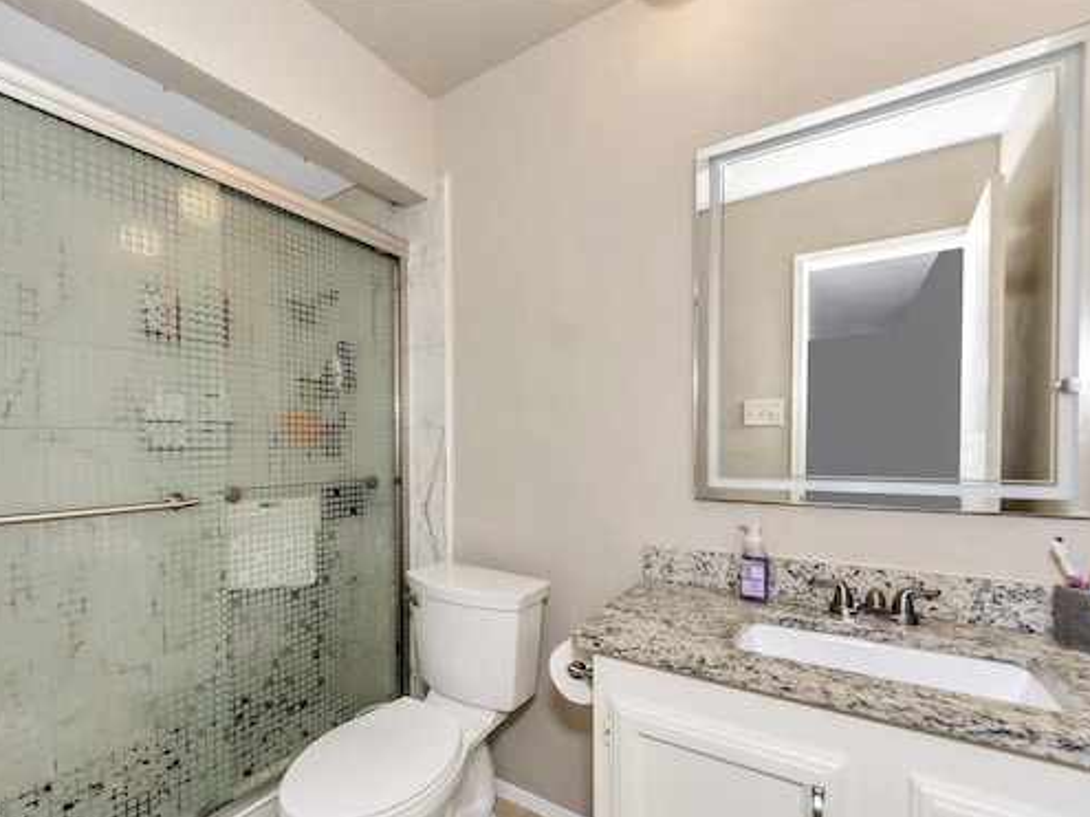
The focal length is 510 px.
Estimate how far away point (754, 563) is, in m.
1.180
